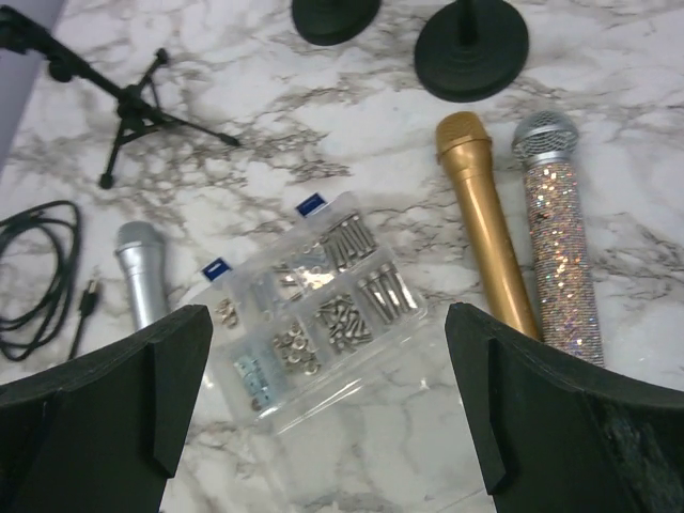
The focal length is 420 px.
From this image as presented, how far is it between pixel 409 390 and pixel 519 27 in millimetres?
350

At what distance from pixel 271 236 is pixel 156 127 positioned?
0.217 meters

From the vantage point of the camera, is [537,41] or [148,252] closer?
[537,41]

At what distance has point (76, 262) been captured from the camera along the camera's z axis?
52.9 cm

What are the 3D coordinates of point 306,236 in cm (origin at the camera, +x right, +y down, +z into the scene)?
(-3.9, -2.2, 42.7)

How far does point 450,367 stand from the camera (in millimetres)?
360

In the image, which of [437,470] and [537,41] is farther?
[537,41]

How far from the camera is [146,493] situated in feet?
0.331

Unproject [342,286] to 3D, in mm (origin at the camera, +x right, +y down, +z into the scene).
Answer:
(-2, 27, 401)

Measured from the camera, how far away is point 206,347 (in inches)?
5.67

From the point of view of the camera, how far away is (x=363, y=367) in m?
0.381

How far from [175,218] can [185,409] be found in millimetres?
408

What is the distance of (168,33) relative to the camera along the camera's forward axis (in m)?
0.566

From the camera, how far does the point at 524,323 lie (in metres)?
0.323

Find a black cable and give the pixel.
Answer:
[43,267]

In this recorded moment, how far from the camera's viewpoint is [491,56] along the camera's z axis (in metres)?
0.392

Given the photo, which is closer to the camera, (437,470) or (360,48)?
(437,470)

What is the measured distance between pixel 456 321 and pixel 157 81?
56.3 cm
